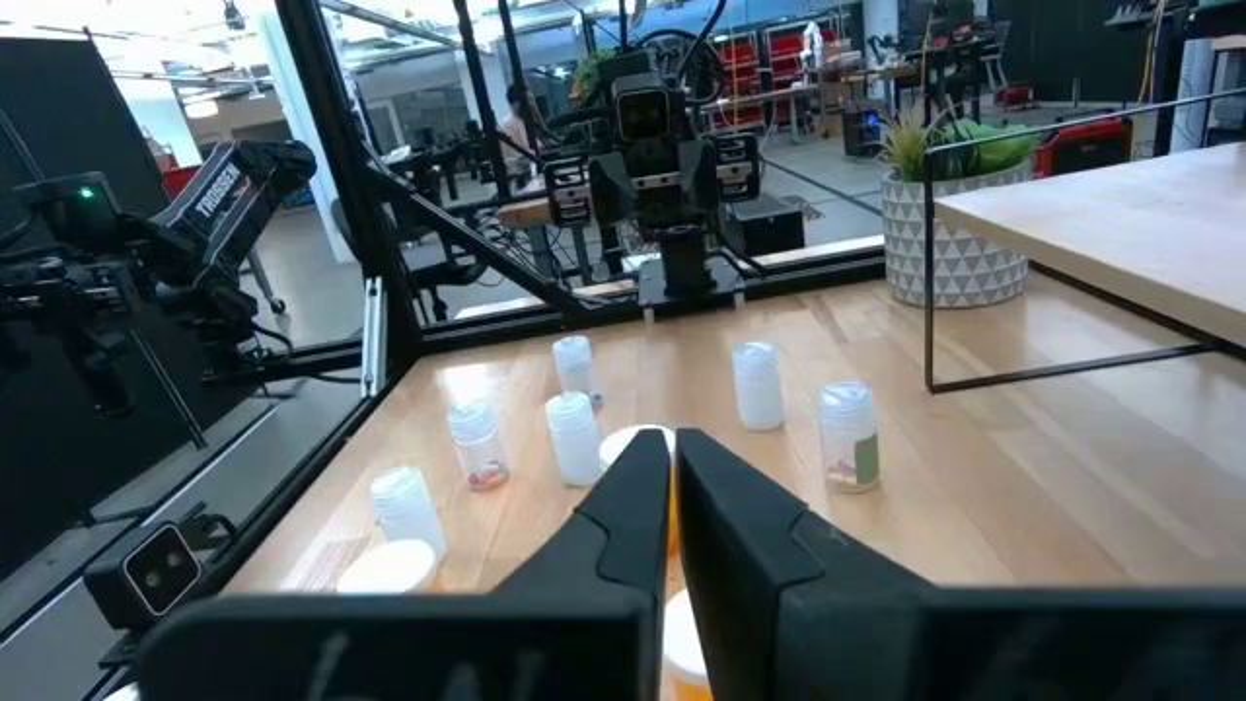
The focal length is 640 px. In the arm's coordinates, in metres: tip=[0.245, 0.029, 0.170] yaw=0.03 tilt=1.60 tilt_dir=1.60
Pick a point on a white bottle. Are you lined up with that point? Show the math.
White bottle: at (403, 507)
Going straight down, the gripper lands: below the picture
Offset right in the picture ≈ -0.172 m
Offset up in the picture ≈ 0.234 m
Picture right, in the arm's axes = (cos(yaw), sin(yaw)) = (cos(0.03), sin(0.03)) = (1.000, 0.030)
Picture up, in the arm's axes = (-sin(yaw), cos(yaw)) = (-0.030, 1.000)
Move = offset right * picture right + offset up * picture up = -0.172 * (1.000, 0.030) + 0.234 * (-0.030, 1.000) = (-0.179, 0.229) m
New position = tip + move = (0.245, 0.029) + (-0.179, 0.229) = (0.066, 0.258) m
Length of the move = sqrt((-0.179)^2 + 0.229^2) = 0.291 m
Lined up (within 0.02 m)? 0.291 >= 0.02, so no
